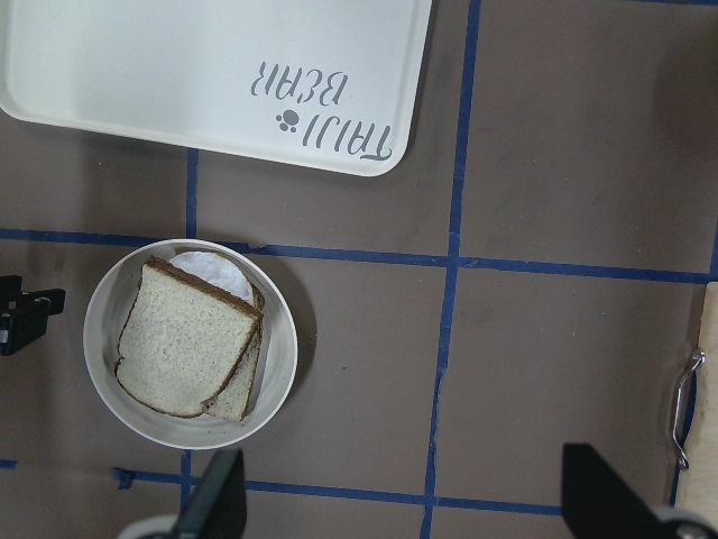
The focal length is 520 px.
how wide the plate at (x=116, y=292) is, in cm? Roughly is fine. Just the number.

20

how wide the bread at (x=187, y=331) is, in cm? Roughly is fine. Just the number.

11

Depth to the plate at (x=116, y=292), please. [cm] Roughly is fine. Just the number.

49

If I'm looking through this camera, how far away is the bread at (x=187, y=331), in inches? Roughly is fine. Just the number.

18

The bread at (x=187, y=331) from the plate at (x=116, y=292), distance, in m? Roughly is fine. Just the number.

0.09

